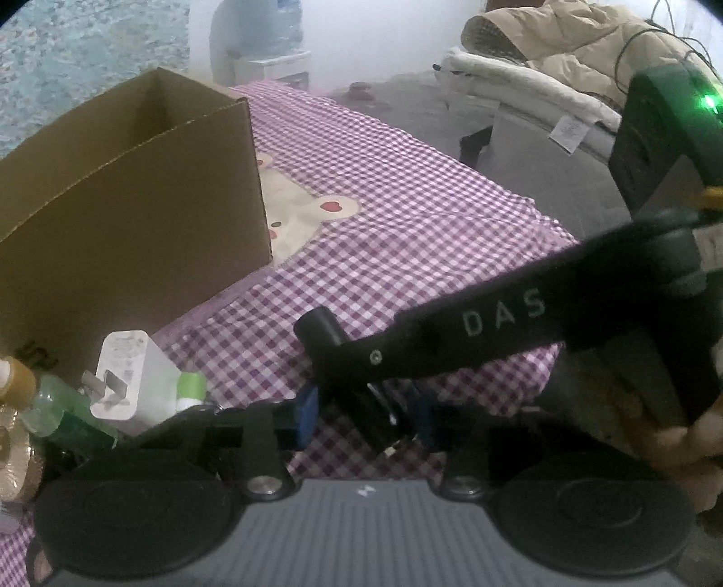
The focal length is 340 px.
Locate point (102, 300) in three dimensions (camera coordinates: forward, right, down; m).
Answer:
(0.133, -0.135, -0.003)

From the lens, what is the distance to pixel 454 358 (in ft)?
0.293

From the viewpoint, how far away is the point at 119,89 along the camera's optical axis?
19.7 cm

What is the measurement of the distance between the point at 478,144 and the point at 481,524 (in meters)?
0.672

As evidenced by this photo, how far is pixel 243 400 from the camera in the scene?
159 mm

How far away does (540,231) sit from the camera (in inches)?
9.72

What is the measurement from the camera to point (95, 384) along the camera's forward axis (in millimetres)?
104

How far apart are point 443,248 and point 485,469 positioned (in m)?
0.184

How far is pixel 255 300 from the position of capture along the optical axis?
0.642 ft

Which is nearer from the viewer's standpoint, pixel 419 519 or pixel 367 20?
pixel 419 519

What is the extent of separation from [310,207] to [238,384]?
14.6cm

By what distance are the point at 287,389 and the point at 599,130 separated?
0.579 metres

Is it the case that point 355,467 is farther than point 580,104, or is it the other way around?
point 580,104

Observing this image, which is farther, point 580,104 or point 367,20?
point 367,20

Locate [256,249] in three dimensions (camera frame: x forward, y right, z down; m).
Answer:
(0.195, -0.067, -0.034)

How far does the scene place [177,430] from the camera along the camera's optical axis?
0.079m

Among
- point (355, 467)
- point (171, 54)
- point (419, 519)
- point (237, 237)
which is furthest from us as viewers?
point (171, 54)

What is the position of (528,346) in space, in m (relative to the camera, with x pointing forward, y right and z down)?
(0.075, 0.039, 0.010)

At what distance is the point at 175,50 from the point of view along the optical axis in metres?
0.879

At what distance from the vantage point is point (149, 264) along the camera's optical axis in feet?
0.473

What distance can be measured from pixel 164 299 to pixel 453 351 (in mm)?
158

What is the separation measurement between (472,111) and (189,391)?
2.103 ft

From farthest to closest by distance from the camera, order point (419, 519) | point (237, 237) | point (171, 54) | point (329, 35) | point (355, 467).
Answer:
point (329, 35)
point (171, 54)
point (237, 237)
point (355, 467)
point (419, 519)
